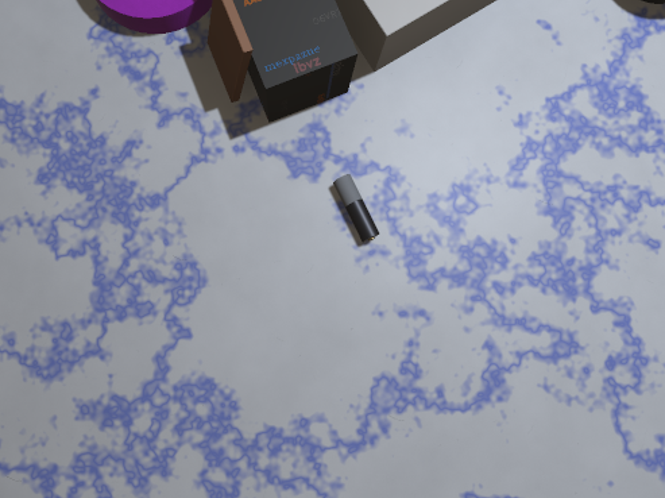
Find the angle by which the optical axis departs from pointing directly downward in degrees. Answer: roughly 8 degrees
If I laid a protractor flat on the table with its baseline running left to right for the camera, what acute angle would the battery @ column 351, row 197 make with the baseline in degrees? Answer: roughly 64 degrees
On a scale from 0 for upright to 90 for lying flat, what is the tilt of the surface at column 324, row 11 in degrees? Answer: roughly 90 degrees
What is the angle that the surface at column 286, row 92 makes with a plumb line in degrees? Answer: roughly 0 degrees
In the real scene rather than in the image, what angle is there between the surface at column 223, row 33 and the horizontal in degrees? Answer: roughly 77 degrees
